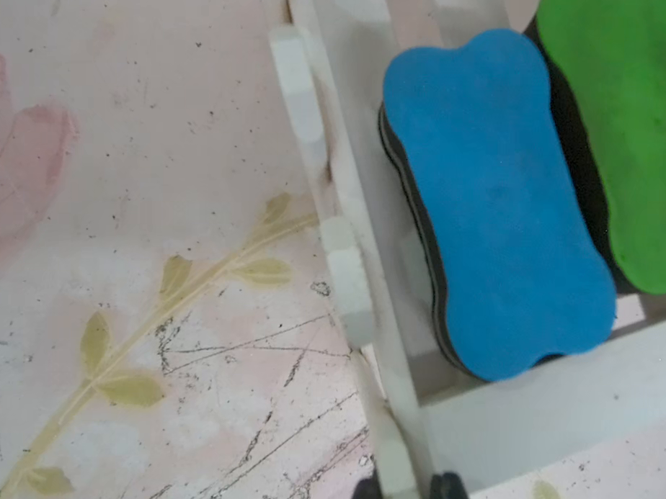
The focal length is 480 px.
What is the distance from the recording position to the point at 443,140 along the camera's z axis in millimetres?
100

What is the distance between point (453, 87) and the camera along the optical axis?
0.333ft

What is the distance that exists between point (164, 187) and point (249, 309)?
2.82 inches

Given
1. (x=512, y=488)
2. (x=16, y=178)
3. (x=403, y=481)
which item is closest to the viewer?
(x=403, y=481)

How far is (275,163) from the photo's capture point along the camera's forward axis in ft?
0.847

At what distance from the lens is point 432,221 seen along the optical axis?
9.8 centimetres

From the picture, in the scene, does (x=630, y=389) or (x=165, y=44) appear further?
(x=165, y=44)

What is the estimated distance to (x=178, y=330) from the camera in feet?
0.826

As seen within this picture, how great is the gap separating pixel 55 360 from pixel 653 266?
255 millimetres

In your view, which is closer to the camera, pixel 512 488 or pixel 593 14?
pixel 593 14

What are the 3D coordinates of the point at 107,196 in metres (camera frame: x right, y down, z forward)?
(-0.108, -0.025, 0.260)

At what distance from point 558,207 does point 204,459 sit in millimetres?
208

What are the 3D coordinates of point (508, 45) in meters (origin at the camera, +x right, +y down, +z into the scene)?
(0.039, -0.043, 0.102)

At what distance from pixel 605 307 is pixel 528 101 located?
45 millimetres

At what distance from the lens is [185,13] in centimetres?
26.8

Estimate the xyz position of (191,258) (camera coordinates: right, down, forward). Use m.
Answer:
(-0.067, 0.004, 0.255)

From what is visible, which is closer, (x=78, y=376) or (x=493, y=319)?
(x=493, y=319)

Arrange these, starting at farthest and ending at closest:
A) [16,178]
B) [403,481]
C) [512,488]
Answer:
[16,178], [512,488], [403,481]

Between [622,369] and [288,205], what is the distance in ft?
0.598

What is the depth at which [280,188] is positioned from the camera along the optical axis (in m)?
0.257

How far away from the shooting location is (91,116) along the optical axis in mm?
264

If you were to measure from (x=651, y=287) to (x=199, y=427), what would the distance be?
0.694 ft

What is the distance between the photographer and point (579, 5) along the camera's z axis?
4.02 inches
